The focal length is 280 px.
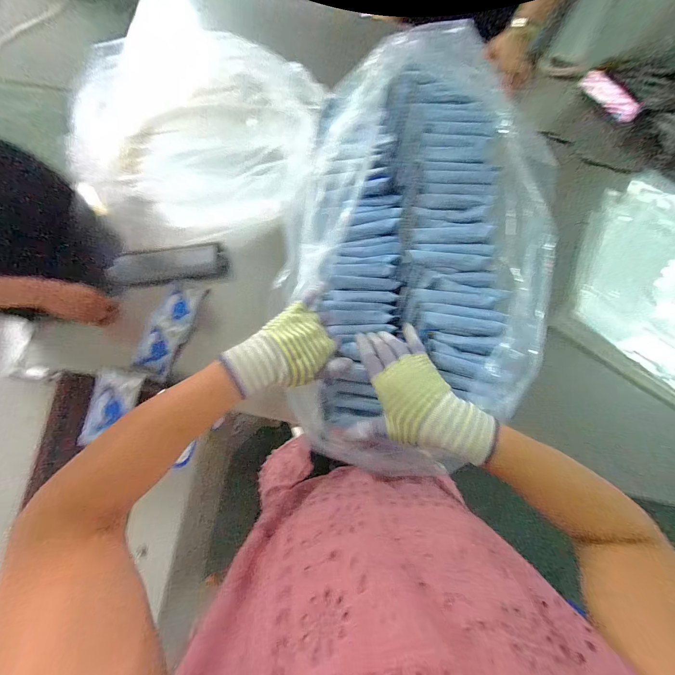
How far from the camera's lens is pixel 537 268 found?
1.227ft

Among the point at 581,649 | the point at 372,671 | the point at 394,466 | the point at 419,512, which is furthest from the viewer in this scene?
the point at 394,466

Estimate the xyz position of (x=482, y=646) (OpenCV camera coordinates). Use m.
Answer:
(0.089, 0.189, 0.174)

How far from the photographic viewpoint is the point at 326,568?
0.217m

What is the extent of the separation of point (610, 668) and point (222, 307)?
940 millimetres

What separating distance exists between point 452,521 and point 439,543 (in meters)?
0.030

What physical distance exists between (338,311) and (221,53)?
0.911 metres

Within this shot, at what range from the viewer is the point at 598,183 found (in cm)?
69.0

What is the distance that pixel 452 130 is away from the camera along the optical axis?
42.6 cm

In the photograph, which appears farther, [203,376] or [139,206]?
[139,206]

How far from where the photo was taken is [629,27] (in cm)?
62.9

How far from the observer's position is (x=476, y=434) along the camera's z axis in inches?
11.73

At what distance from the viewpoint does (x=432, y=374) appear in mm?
333

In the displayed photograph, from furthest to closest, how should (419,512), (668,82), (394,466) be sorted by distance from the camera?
(668,82) > (394,466) > (419,512)

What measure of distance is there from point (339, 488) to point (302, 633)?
12.8 centimetres

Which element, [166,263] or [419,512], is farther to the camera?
[166,263]

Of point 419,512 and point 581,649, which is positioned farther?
point 419,512

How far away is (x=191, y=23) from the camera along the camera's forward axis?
80.1cm

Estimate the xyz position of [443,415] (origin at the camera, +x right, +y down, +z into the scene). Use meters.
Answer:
(0.115, 0.085, 0.309)

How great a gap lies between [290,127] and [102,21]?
207.6 centimetres

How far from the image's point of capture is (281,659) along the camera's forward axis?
176 millimetres

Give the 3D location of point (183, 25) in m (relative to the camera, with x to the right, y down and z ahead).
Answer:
(-0.424, -0.860, 0.786)
